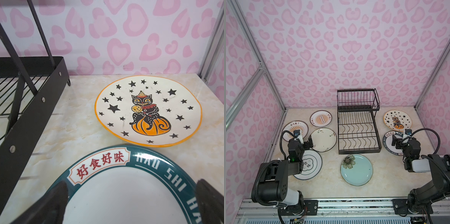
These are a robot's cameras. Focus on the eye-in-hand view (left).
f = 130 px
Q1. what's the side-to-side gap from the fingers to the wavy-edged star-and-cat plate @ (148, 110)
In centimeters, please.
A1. right 4.2

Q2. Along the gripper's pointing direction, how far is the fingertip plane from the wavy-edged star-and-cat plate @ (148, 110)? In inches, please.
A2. 7.6

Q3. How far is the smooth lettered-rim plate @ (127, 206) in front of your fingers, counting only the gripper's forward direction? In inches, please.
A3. 1.3

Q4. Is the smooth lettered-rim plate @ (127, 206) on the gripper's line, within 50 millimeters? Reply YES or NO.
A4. NO

